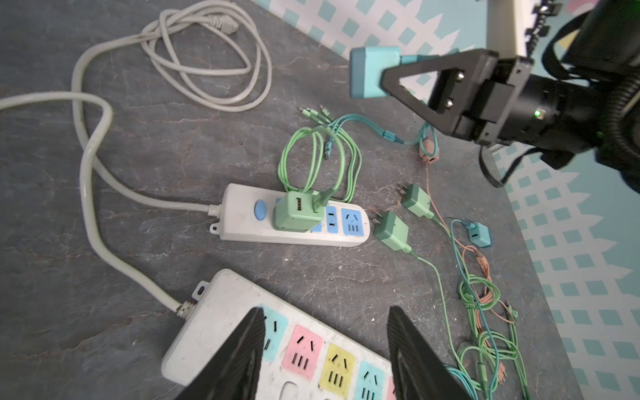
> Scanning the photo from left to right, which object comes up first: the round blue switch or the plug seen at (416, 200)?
the round blue switch
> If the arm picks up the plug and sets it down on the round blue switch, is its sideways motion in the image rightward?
no
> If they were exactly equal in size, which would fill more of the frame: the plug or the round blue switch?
the round blue switch
